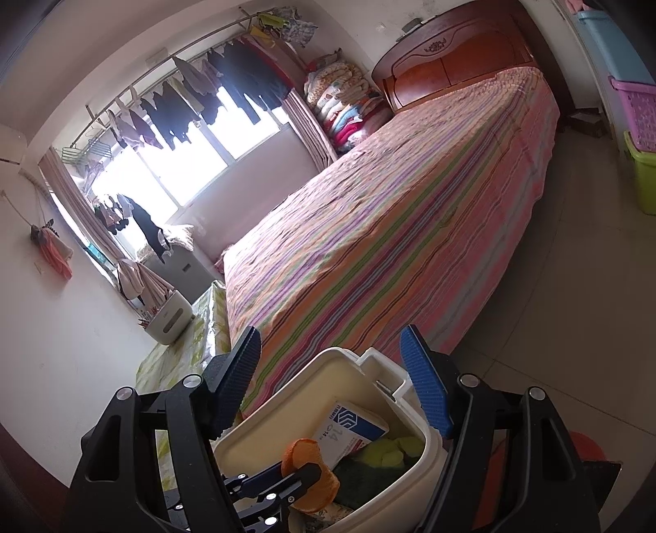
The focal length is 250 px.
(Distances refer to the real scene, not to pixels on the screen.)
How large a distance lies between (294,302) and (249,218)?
255.0 centimetres

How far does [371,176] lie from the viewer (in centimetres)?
71.5

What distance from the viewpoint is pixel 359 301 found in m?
0.415

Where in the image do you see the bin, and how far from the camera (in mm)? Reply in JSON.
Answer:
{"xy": [340, 369], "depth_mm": 253}

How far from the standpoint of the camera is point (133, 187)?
208.2 centimetres

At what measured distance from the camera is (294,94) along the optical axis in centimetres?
232.3

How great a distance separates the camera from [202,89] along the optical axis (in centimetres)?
158.1

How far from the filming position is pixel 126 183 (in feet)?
6.651

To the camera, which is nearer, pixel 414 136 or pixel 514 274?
pixel 514 274

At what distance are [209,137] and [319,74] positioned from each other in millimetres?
1396

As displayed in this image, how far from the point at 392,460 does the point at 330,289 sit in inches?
10.53

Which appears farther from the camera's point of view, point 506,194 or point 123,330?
point 123,330

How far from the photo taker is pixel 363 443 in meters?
0.237

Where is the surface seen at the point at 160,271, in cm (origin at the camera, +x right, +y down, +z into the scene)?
(-146.6, 2.6, 183.8)

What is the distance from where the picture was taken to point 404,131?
1078mm

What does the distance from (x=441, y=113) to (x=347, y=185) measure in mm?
672

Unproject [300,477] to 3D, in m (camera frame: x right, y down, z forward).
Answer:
(-0.020, 0.147, 0.131)

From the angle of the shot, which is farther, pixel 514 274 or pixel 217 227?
pixel 217 227
